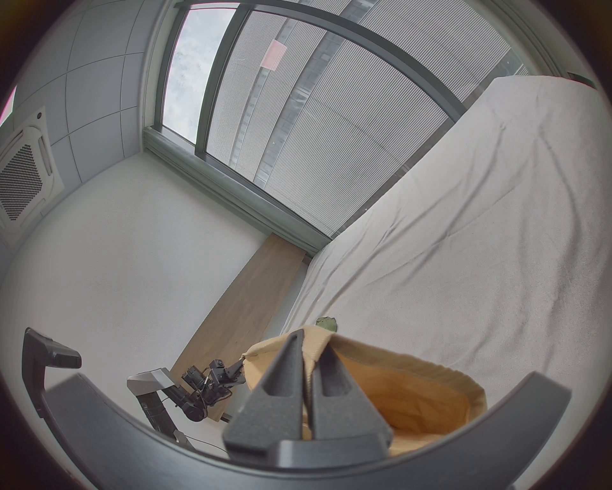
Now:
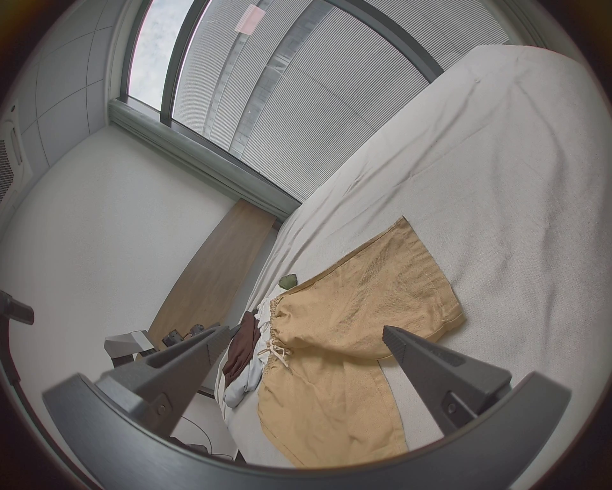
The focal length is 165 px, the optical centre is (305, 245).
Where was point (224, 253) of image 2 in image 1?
[257, 287]
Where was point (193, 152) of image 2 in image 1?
[228, 188]
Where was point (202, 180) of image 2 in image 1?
[235, 214]
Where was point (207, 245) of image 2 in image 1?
[240, 278]
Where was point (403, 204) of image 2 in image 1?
[441, 264]
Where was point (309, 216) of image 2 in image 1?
[342, 257]
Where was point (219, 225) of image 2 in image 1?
[252, 259]
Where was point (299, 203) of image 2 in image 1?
[328, 239]
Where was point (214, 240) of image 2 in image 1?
[247, 274]
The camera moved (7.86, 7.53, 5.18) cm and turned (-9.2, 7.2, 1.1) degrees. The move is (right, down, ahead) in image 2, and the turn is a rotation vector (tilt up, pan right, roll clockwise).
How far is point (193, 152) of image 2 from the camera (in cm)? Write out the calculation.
Same point in image 1: (228, 188)
Lens distortion: too large to triangulate
Estimated depth ≈ 111.3 cm
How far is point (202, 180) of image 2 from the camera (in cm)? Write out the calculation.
Same point in image 1: (235, 214)
Lens distortion: too large to triangulate
Estimated depth ≈ 137.1 cm
